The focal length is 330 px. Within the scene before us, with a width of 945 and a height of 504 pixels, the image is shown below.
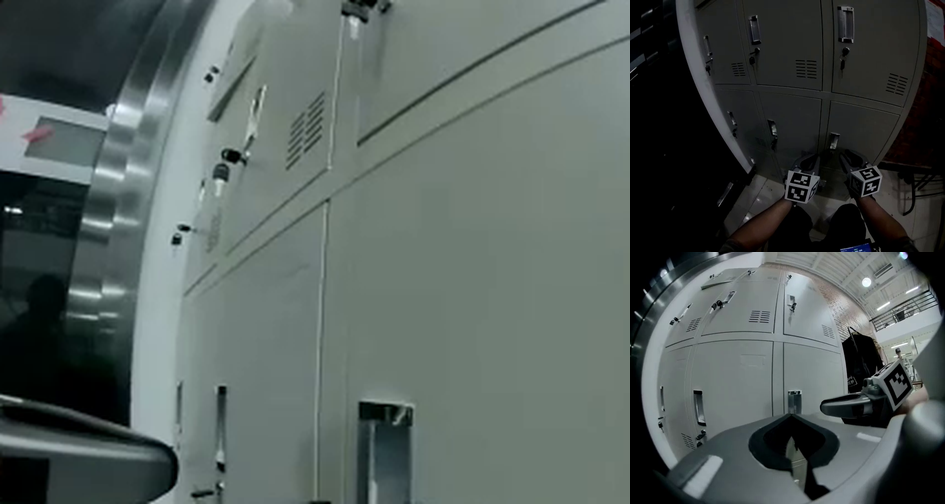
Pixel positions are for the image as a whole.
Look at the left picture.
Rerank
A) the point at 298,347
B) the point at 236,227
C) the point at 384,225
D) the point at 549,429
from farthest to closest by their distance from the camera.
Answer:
1. the point at 236,227
2. the point at 298,347
3. the point at 384,225
4. the point at 549,429

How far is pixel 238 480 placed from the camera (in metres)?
0.305

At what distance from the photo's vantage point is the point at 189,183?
848 mm

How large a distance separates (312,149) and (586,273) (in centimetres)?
26.3

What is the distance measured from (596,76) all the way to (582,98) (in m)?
0.012

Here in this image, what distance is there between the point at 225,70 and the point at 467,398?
39.30 inches

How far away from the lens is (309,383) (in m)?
0.229

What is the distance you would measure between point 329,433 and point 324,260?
0.406ft

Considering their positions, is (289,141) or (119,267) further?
(119,267)

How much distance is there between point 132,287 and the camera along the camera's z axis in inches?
28.57

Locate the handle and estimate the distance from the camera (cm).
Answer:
(382,489), 14.2 cm

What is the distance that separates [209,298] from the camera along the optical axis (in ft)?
1.696

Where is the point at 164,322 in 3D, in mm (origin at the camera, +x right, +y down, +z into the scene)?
(-337, 144, 727)

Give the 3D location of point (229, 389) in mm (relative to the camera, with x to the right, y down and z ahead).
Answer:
(-104, 155, 369)

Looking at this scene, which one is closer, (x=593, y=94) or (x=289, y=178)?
(x=593, y=94)

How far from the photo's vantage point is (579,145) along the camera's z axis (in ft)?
0.360

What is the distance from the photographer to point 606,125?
10.2 centimetres

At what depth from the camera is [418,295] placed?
0.163 meters
